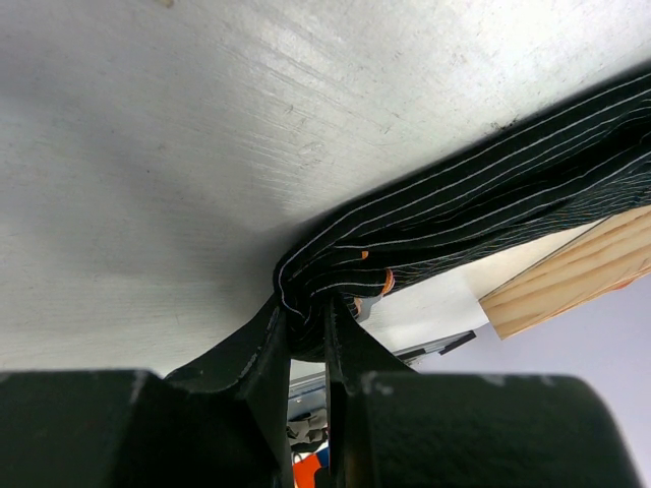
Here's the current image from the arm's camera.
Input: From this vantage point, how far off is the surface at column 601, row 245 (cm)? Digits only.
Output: 34.8
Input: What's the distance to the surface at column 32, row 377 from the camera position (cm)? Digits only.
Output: 3.3
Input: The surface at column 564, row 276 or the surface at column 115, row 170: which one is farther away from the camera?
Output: surface at column 564, row 276
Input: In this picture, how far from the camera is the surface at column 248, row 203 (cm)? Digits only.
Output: 10.5
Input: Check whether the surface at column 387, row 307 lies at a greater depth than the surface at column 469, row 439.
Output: Yes
